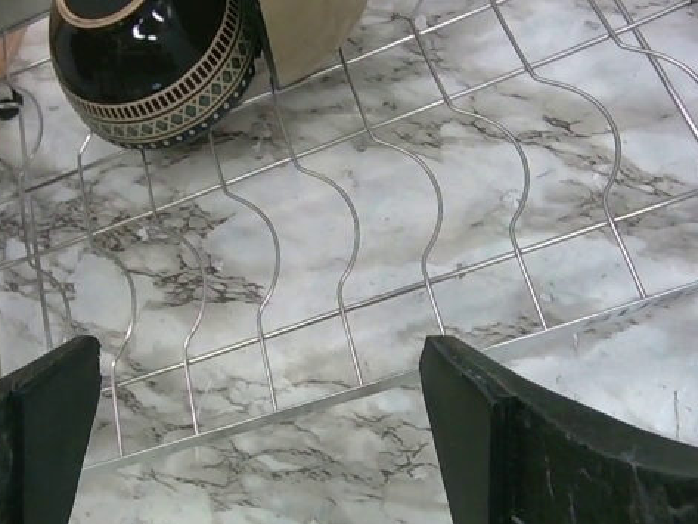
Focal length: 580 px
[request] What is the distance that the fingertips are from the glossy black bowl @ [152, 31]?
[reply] 16.1 centimetres
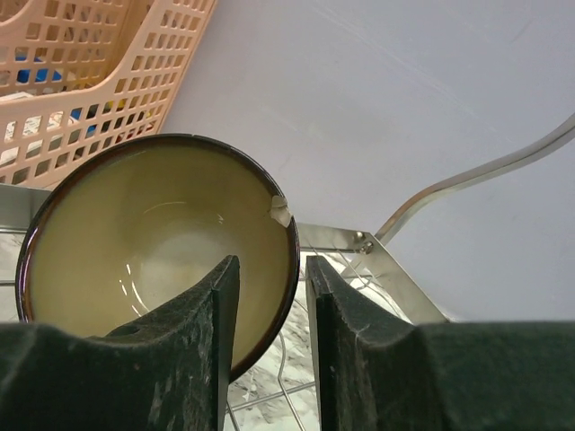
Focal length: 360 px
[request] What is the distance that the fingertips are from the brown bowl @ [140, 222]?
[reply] 6.4 centimetres
